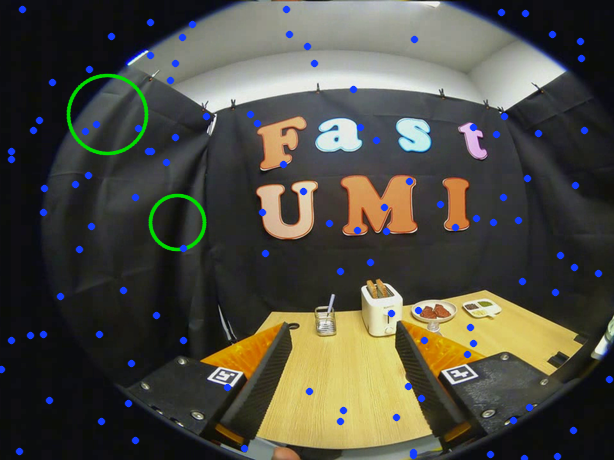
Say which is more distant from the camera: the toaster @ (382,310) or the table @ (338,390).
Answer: the toaster
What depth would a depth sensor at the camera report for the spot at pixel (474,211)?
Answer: ~84 centimeters
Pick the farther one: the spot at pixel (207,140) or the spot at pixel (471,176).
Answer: the spot at pixel (207,140)
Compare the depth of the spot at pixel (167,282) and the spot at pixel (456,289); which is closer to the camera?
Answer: the spot at pixel (167,282)
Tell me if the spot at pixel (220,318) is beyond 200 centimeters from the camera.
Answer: no
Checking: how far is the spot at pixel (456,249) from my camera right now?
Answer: ~85 centimeters
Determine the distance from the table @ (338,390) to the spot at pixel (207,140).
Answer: ~138 centimeters
